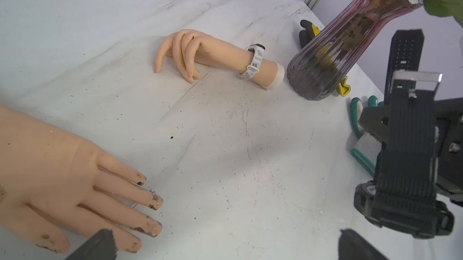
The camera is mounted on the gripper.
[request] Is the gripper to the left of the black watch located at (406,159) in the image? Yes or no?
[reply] Yes
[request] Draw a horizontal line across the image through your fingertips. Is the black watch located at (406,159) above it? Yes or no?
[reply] Yes
